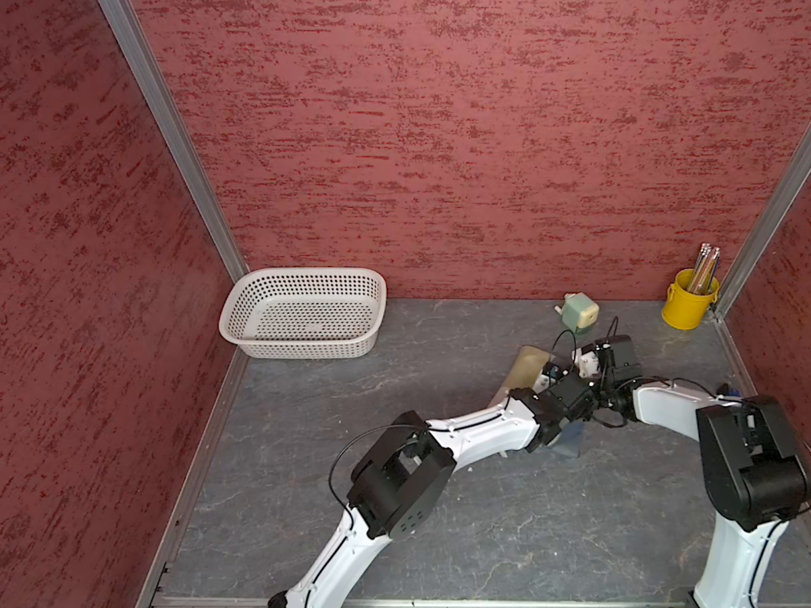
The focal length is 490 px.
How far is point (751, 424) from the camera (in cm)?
58.8
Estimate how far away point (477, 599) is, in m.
0.80
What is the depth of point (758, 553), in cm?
57.2
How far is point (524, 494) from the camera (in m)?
0.92
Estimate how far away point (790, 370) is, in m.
1.02
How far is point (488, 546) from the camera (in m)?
0.86
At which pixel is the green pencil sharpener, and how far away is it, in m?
(578, 312), 1.126 m
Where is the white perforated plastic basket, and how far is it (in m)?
(329, 310), 1.211 m
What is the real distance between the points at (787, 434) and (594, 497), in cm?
43.0
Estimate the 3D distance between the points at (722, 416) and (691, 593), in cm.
29.4
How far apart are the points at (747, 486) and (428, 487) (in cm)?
34.4
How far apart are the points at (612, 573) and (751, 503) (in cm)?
38.5
